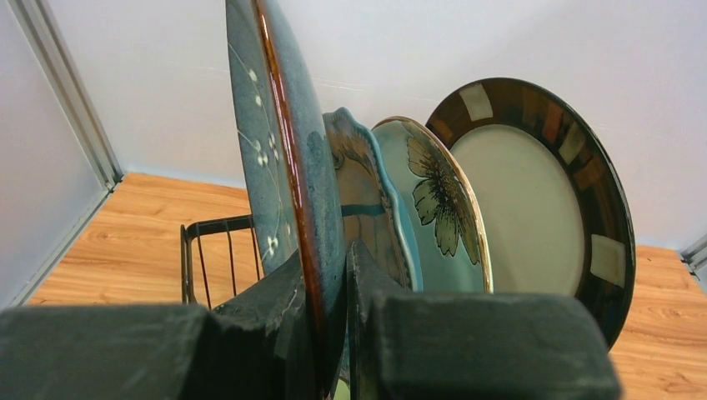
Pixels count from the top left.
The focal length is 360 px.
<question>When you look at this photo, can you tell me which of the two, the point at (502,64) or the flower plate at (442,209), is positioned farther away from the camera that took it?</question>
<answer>The point at (502,64), it's more distant.</answer>
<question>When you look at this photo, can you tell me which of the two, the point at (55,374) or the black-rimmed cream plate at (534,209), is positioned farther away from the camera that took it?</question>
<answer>The black-rimmed cream plate at (534,209), it's more distant.</answer>
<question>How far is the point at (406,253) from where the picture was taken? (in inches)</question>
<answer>6.6 inches.</answer>
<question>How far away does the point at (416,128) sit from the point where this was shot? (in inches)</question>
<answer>Its depth is about 8.8 inches.</answer>
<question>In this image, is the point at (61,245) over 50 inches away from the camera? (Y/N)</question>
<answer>N</answer>
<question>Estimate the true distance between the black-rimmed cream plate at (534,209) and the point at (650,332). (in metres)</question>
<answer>Close to 0.545 metres.</answer>
